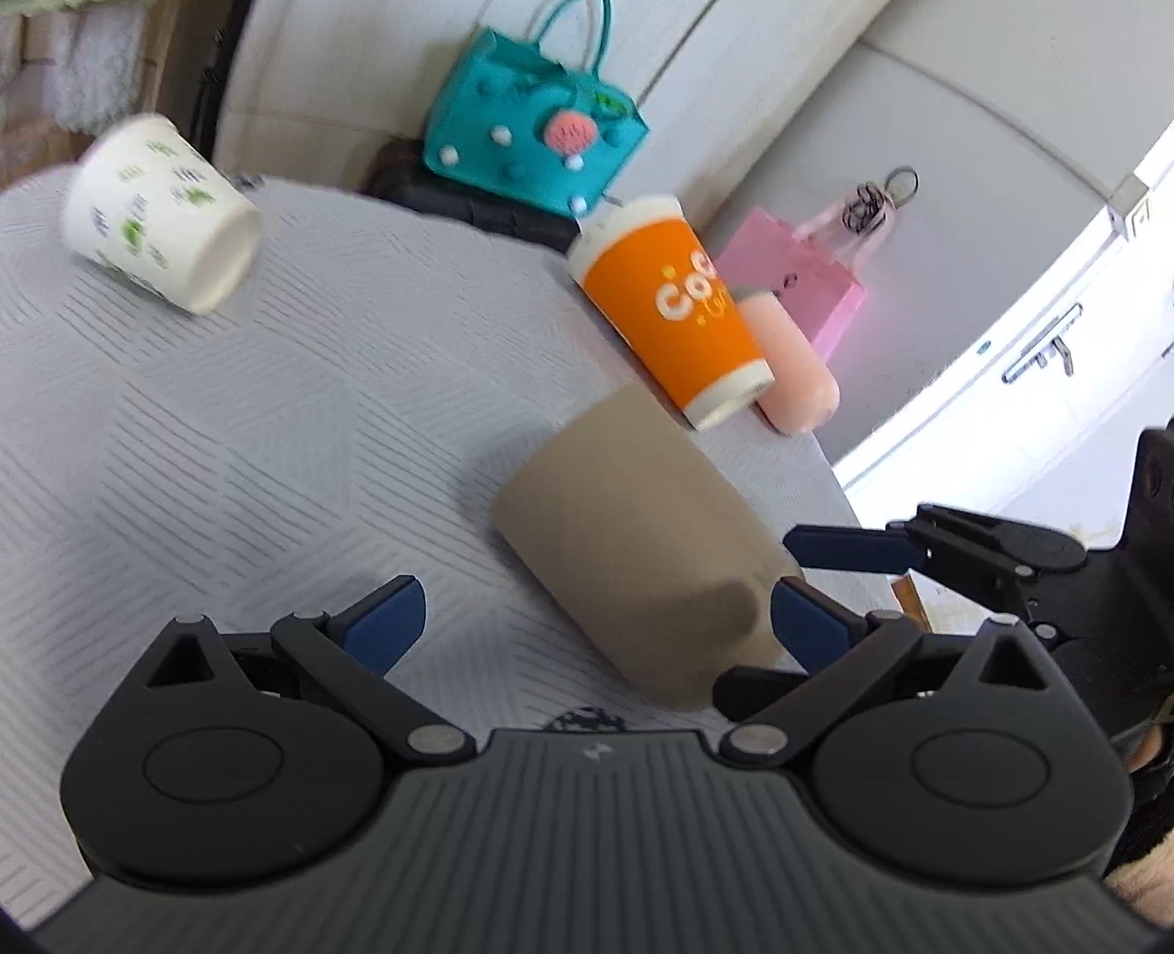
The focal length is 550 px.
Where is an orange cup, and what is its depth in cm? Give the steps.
Pixel: (642, 263)
Opposite edges: (625, 341), (722, 282)
Size in the image = √((722 − 625)² + (341 − 282)²) = 114 px
Actual size ≈ 7.0 cm
Distance from the camera = focal length × actual size / size in the image = 550 × 7.0 / 114 = 33.8 cm
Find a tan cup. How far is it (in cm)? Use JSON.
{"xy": [621, 518], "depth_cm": 16.2}
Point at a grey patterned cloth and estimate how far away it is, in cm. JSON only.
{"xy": [320, 439], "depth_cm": 18.9}
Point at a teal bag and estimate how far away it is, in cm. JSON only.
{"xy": [523, 127], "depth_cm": 65.5}
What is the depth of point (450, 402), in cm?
23.8
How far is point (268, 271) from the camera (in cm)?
22.0
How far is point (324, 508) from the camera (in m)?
0.175
